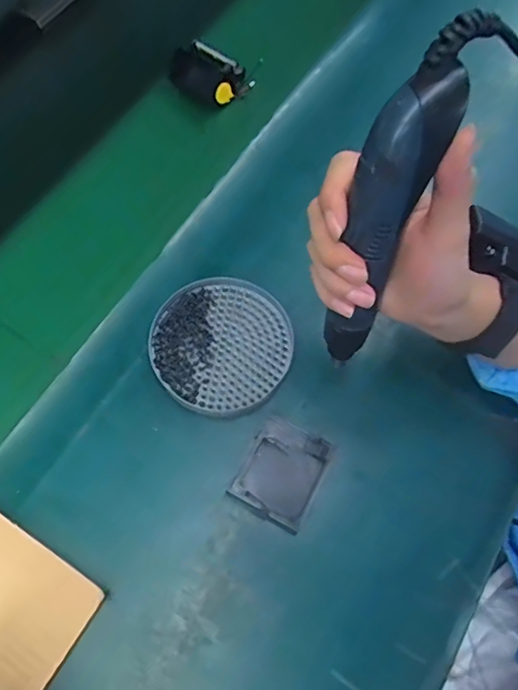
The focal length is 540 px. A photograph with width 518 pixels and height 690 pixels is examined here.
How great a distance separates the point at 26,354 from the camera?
466 millimetres

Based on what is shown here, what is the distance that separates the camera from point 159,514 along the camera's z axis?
1.341 feet

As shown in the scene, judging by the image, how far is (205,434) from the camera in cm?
42.2

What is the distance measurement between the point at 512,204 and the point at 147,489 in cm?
39.1

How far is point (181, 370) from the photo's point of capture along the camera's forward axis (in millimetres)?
434

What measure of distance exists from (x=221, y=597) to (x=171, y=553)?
4.8cm

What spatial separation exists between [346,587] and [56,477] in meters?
0.233

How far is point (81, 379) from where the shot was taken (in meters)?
0.443

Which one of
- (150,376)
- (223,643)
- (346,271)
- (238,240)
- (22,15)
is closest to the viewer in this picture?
(346,271)

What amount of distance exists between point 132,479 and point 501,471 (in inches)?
11.28

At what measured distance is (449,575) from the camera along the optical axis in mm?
400

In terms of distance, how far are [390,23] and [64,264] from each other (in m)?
0.422

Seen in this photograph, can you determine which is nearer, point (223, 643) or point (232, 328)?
point (223, 643)

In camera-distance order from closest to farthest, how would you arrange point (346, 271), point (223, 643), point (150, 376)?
point (346, 271), point (223, 643), point (150, 376)

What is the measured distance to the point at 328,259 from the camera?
1.022 feet

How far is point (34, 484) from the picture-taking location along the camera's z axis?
0.413m

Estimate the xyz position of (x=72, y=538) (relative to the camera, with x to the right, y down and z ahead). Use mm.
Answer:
(-137, 142, 397)

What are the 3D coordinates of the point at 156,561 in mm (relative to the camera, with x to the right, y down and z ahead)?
(-75, 158, 395)

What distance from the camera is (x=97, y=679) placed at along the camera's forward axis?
0.362 meters

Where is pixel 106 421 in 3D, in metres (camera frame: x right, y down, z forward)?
(-0.122, 0.061, 0.434)

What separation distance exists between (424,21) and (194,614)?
0.518 metres

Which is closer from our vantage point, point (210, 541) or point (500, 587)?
point (210, 541)

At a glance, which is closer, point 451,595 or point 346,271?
point 346,271
